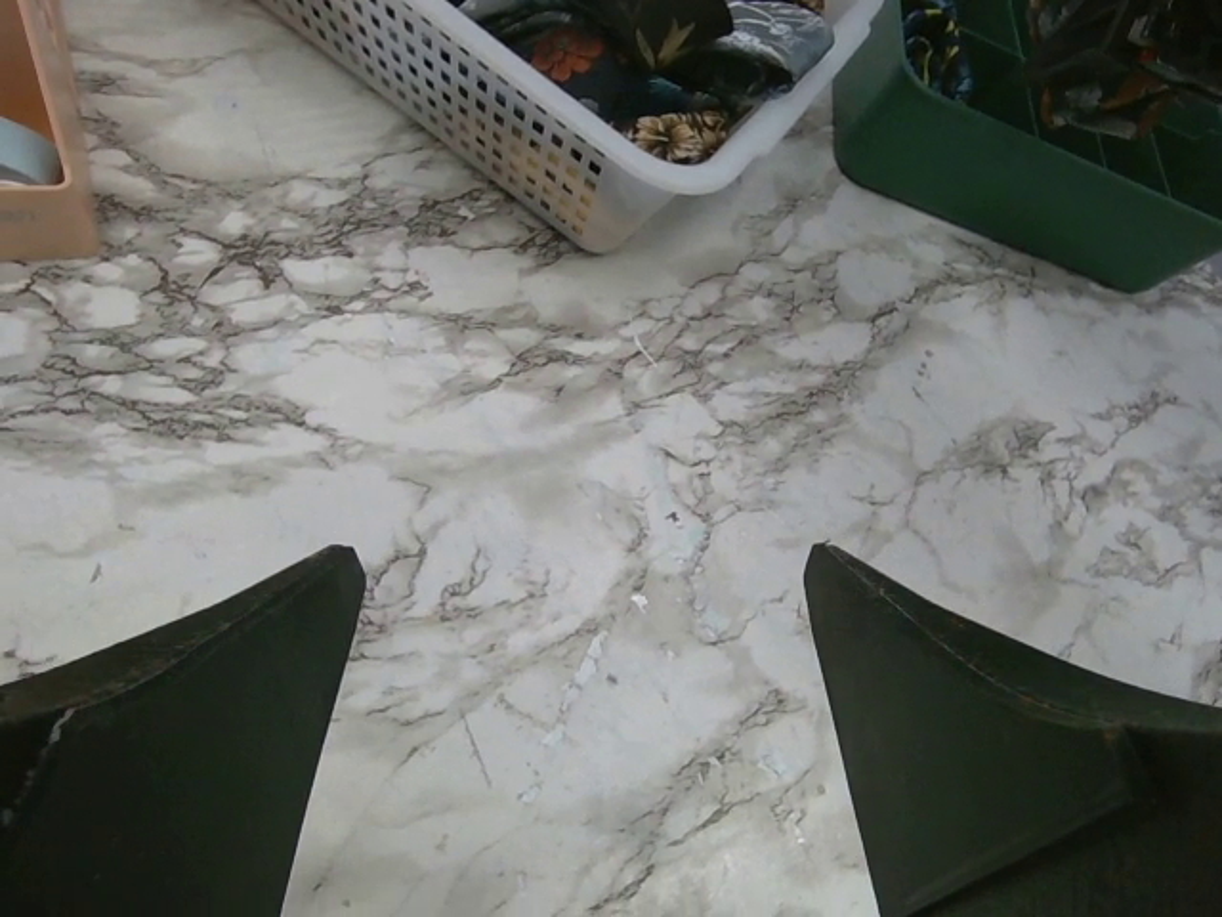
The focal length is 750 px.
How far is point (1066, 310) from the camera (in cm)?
54.8
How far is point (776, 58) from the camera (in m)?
0.33
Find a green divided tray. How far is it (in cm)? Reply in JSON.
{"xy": [1121, 211], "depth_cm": 49.9}
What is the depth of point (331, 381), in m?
0.34
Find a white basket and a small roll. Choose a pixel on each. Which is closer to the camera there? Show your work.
White basket: at (443, 71), depth ≈ 34.6 cm
Small roll: at (35, 163), depth ≈ 29.4 cm
Compare the depths: 29.4 < 34.6
Closer: small roll
